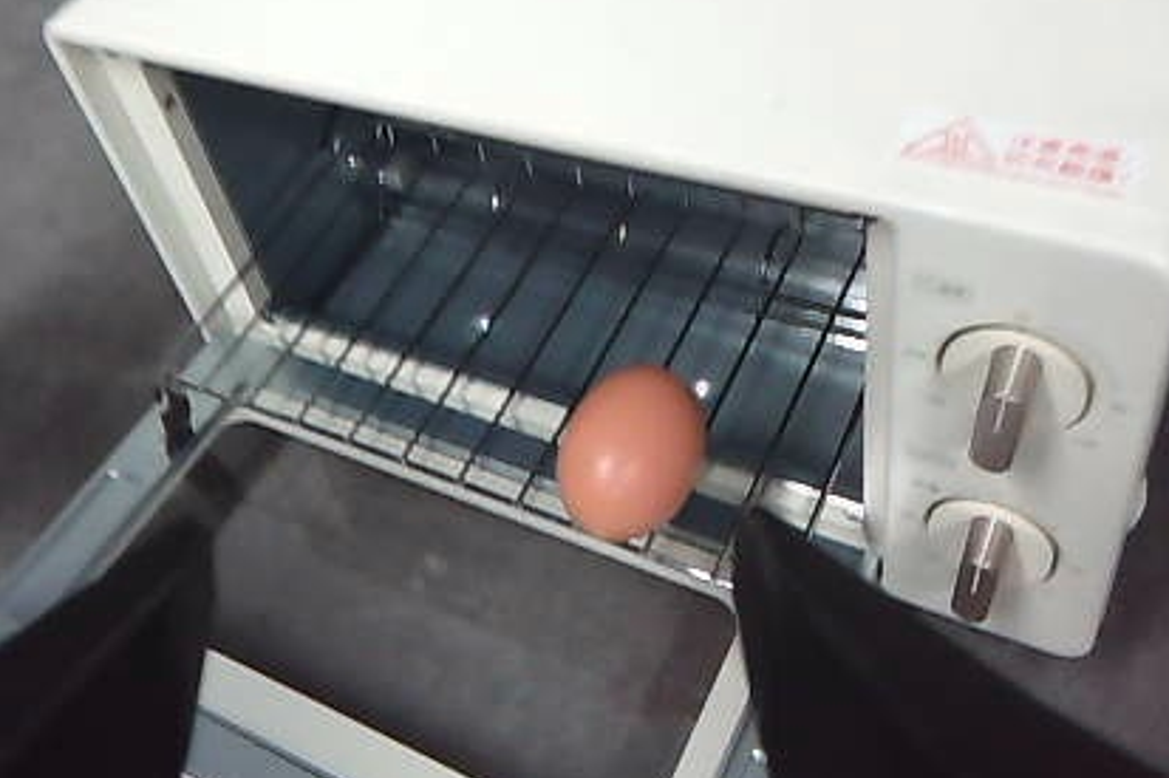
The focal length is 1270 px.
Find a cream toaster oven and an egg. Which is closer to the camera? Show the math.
Cream toaster oven: at (816, 94), depth ≈ 34.1 cm
Egg: at (632, 448), depth ≈ 39.9 cm
Compare the depths: 34.1 < 39.9
Answer: cream toaster oven
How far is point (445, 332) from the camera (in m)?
0.56
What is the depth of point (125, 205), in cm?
69.5
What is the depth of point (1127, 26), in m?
0.33
